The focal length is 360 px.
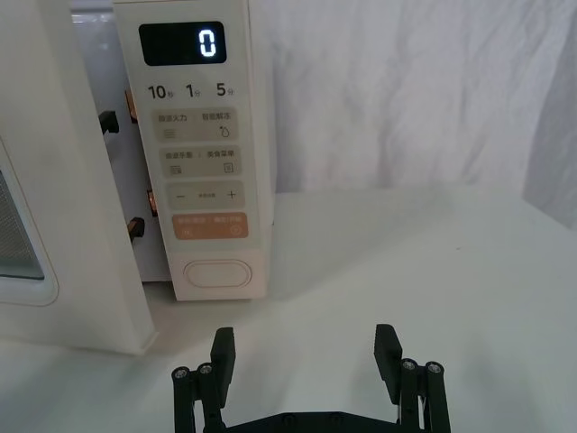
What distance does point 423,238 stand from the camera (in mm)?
424

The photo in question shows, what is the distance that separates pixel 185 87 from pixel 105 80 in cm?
5.4

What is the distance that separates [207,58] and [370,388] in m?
0.246

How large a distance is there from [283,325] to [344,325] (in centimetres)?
5.2

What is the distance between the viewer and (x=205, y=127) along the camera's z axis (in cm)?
24.4

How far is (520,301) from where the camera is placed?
0.320 m

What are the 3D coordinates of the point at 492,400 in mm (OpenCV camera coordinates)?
(137, 121, 234)

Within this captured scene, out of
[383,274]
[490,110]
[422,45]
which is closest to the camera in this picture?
[383,274]

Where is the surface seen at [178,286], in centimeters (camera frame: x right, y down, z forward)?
(-9.5, 5.8, 30.7)

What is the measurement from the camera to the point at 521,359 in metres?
0.263

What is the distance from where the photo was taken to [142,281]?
354mm

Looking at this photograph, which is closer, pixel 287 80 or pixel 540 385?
pixel 540 385

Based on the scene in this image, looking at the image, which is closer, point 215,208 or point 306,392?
point 306,392

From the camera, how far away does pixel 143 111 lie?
23.8cm

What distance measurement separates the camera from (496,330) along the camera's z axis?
289mm

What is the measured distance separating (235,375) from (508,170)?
1.970 feet

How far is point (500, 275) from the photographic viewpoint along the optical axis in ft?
1.168

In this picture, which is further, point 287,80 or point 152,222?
point 287,80

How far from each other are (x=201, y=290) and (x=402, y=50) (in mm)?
471

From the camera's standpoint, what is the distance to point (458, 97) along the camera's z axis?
0.573 metres

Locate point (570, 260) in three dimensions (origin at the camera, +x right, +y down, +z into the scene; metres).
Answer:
(0.300, 0.044, 0.374)

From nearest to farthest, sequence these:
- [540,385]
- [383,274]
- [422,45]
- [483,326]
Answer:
1. [540,385]
2. [483,326]
3. [383,274]
4. [422,45]

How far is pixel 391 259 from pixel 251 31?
0.883ft
